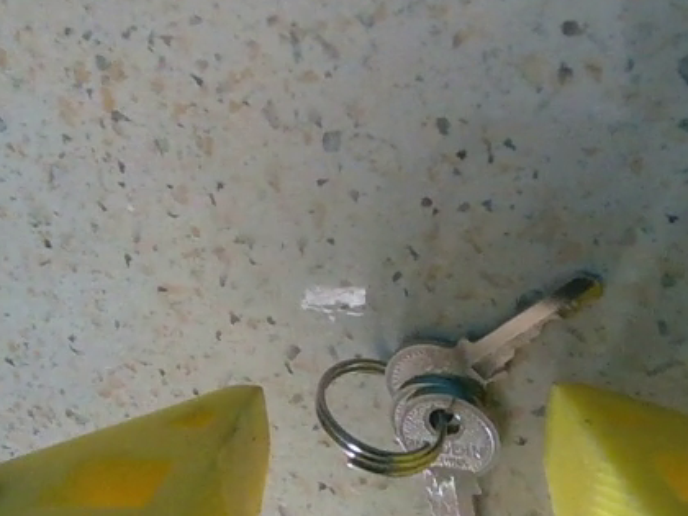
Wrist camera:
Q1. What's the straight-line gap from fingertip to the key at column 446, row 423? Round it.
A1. 1 centimeter

